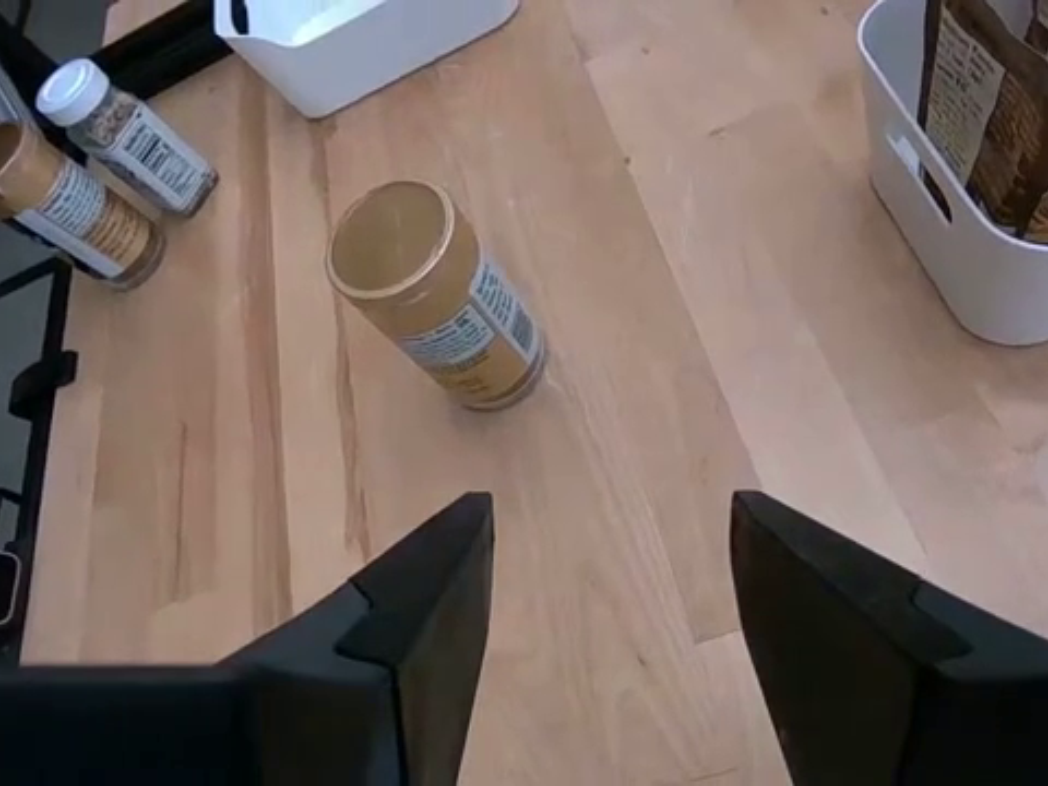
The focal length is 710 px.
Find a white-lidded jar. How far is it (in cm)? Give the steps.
Pixel: (112, 123)
Edges: (106, 165), (149, 110)
Apparent size = √((149 - 106)² + (165 - 110)²) = 70 px
Real size ≈ 4.7 cm
Depth = focal length · real size / apparent size = 710 · 4.7 / 70 = 47.7 cm
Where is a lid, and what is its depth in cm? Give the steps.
Pixel: (77, 84)
Edges: (47, 117), (96, 67)
Apparent size = √((96 - 47)² + (117 - 67)²) = 70 px
Real size ≈ 4.4 cm
Depth = focal length · real size / apparent size = 710 · 4.4 / 70 = 44.6 cm
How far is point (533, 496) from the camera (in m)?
0.332
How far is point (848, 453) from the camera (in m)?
0.292
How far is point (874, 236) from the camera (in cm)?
32.8
